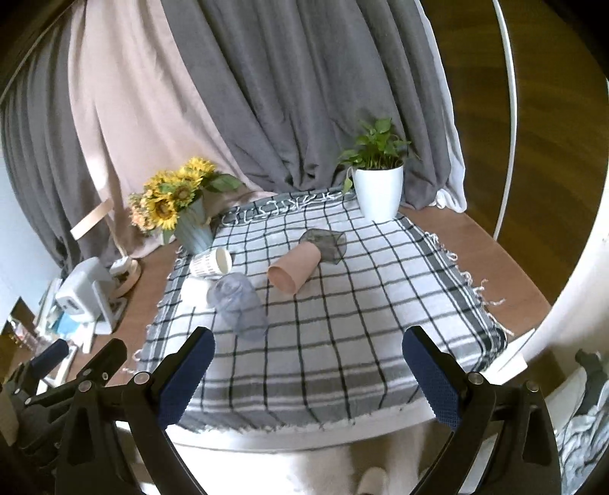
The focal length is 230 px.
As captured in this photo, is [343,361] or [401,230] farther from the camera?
[401,230]

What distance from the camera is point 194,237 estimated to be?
24.77 inches

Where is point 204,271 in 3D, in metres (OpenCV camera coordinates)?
(-0.251, 0.024, 0.533)

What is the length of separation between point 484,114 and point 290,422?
0.785 m

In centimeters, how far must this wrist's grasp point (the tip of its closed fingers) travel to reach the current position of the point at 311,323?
28.7

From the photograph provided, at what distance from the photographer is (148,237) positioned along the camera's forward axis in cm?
77.7

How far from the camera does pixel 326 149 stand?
2.027ft

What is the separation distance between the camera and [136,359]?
0.392 meters

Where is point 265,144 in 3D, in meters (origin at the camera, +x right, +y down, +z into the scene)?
(-0.122, -0.338, 0.608)

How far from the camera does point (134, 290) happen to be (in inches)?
23.51

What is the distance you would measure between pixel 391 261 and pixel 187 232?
1.781 feet

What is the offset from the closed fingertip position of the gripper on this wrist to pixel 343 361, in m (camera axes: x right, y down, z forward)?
(0.055, 0.117, 0.209)

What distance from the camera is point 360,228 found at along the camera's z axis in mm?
605

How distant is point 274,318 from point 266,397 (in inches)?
6.11

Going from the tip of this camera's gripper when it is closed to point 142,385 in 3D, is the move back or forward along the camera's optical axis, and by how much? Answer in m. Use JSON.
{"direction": "back", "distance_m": 0.070}

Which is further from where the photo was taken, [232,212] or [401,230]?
[232,212]

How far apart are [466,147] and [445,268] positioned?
0.359 m

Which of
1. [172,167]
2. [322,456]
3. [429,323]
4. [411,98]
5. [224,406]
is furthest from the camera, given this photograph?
[322,456]

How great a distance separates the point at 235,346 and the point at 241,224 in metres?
0.457

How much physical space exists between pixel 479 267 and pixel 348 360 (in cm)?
35.5

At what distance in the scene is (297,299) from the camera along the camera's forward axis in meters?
0.456

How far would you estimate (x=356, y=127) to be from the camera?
23.59 inches

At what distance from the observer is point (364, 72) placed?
44.7 centimetres

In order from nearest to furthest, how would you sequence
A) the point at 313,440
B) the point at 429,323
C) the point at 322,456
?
the point at 429,323 < the point at 313,440 < the point at 322,456

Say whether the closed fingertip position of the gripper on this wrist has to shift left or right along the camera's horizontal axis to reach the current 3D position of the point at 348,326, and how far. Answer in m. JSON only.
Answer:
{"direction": "right", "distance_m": 0.069}

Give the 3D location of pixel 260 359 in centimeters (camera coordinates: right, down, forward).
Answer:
(-8.0, 16.4, 36.6)

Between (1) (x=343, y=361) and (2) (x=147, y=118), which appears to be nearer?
(1) (x=343, y=361)
